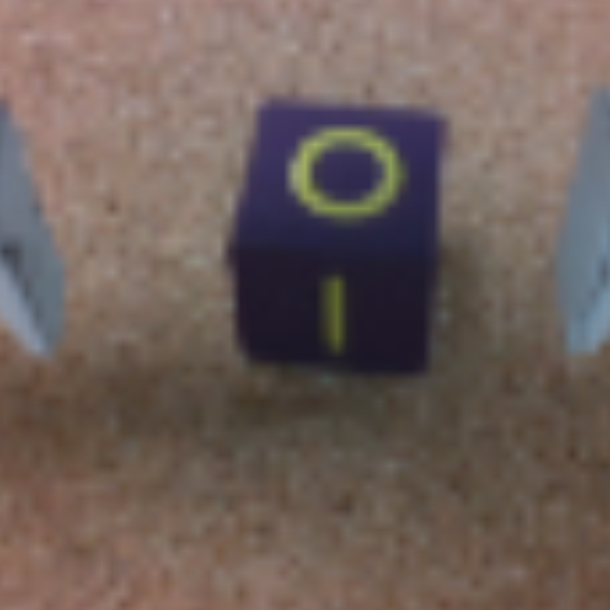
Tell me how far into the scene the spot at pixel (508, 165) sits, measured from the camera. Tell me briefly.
Maybe 24.4 cm.

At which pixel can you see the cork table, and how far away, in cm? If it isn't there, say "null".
(337, 551), 18.9 cm

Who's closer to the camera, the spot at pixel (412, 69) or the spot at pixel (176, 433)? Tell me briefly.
I'd say the spot at pixel (176, 433).

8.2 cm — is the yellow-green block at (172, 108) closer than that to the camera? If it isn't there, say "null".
null

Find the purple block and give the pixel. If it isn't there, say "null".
(347, 240)

